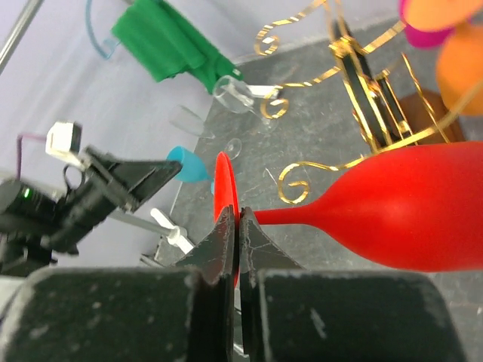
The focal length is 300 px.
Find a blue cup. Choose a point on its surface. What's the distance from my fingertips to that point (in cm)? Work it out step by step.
Where the fingertips would meet: pixel (237, 215), depth ≈ 14.9 cm
Blue cup: pixel (193, 171), depth ≈ 73.5 cm
Forward = object depth - fingertip depth = 73.5 - 14.9 = 58.6 cm
Right of the fingertips ≈ -11.7 cm
Down from the fingertips ≈ -4.3 cm
Total distance = √(forward² + right² + down²) = √(58.6² + (-11.7)² + (-4.3)²) = 59.9 cm
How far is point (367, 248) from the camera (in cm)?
16.3
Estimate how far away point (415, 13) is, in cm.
28.6
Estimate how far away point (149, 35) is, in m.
0.711
